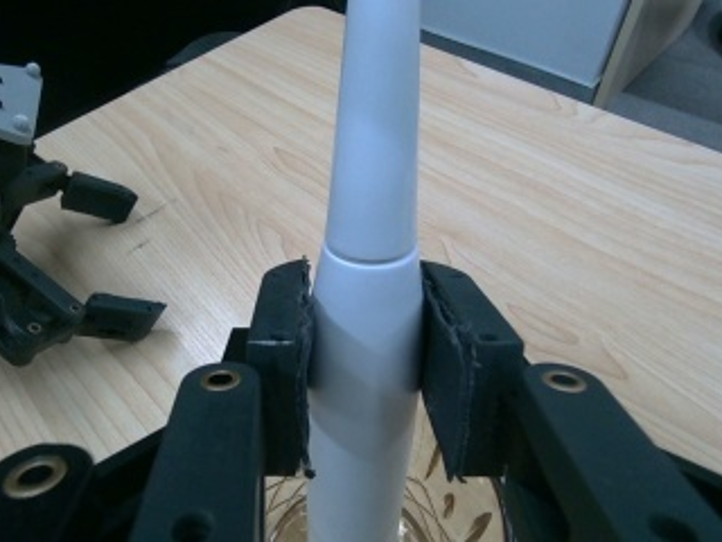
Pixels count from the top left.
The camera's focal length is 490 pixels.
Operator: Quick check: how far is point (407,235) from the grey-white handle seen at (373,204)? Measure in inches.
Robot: 0.3
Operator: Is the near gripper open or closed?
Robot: It is closed around a white, tapered object.
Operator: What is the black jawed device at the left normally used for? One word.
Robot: Gripping
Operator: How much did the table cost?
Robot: I can't tell the table's price from a photo.
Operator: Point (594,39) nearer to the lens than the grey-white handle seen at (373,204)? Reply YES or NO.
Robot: NO
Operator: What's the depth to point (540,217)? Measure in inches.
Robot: 11.6
